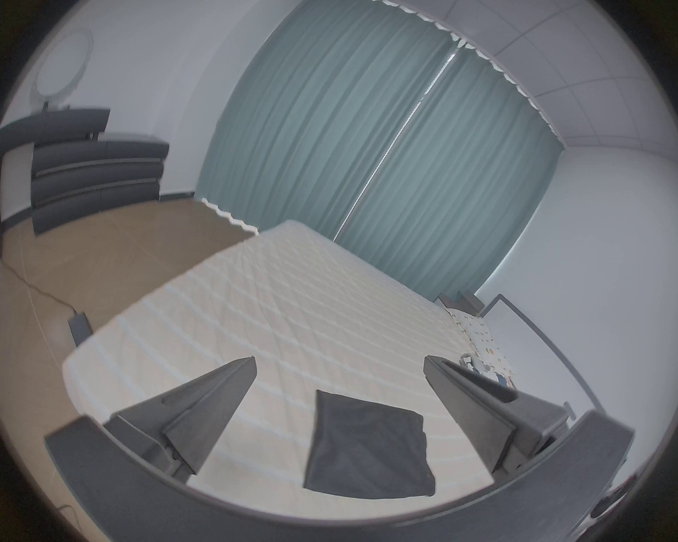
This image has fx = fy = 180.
Question: The surface at column 491, row 196 — depth in cm? Leave out the unit.
Answer: 139.0

Question: Kindly provide the distance between the surface at column 362, row 377 and the surface at column 337, row 216. Use cm. Leave out the unit.
Answer: 142.4

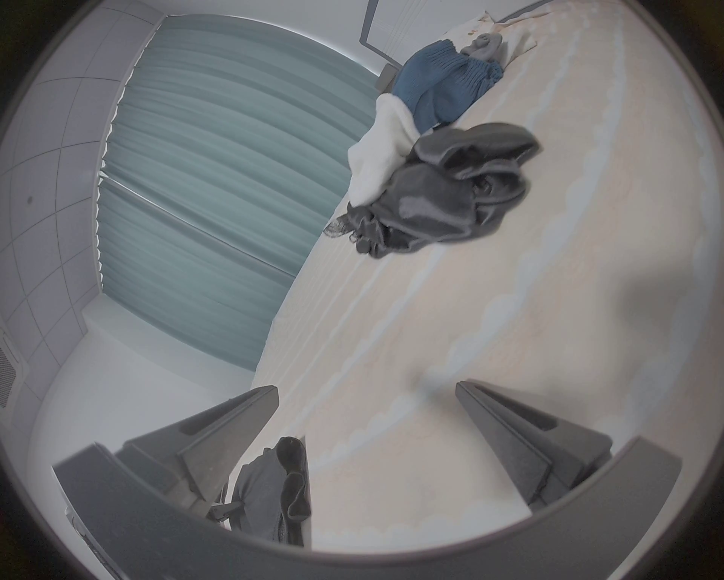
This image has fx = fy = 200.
Question: The surface at column 283, row 381 — depth in cm? Leave out the unit.
Answer: 41.6

Question: Kindly provide the distance between the surface at column 222, row 145 and the surface at column 283, row 424. Use cm. Leave out the unit.
Answer: 173.5

